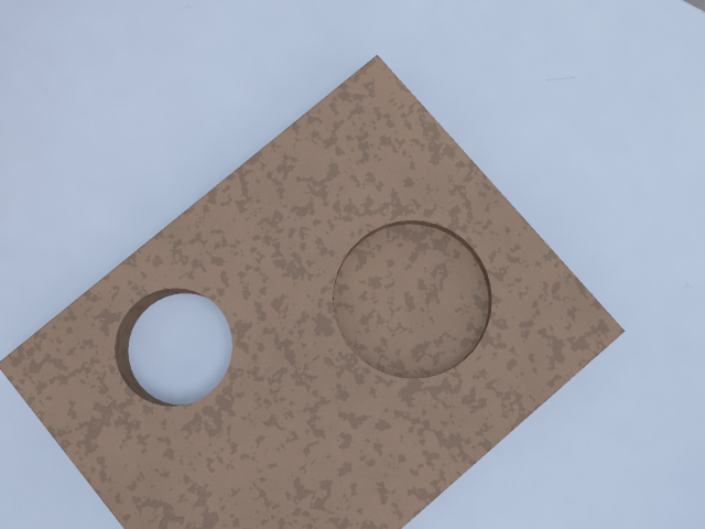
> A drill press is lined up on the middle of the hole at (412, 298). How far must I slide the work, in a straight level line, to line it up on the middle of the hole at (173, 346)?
About 8.0 centimeters.
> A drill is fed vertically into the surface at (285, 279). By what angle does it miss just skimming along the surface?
About 90 degrees.
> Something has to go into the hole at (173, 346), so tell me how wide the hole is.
About 3.8 centimeters.
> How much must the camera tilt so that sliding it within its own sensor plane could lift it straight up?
About 82 degrees.
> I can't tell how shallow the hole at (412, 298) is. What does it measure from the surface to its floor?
About 0.7 centimeters.
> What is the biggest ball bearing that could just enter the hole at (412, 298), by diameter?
About 5.2 centimeters.
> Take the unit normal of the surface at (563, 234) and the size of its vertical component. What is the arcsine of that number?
About 90 degrees.
